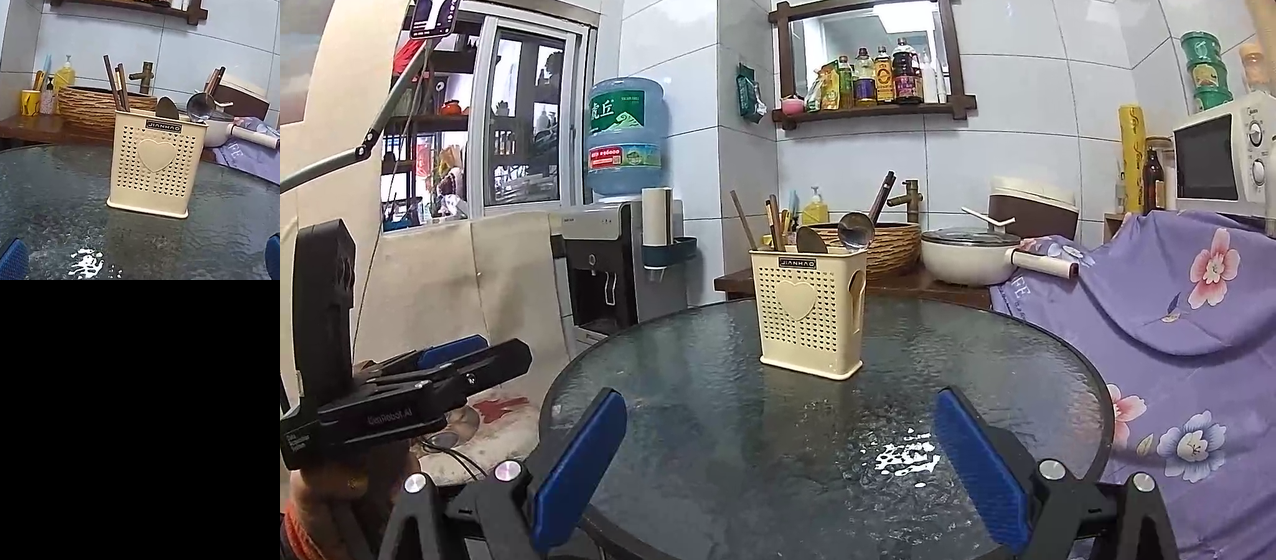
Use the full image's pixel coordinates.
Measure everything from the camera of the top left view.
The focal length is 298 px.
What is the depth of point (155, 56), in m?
1.376
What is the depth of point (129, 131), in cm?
44.6
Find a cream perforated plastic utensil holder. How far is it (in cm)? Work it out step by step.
Position in the image: (154, 163)
Edges: (113, 155), (195, 171)
Size in the image = √((195 − 113)² + (171 − 155)²) = 84 px
Physical size ≈ 13.0 cm
Depth = focal length × physical size / size in the image = 298 × 13.0 / 84 = 46.1 cm
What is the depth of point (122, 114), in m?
0.440
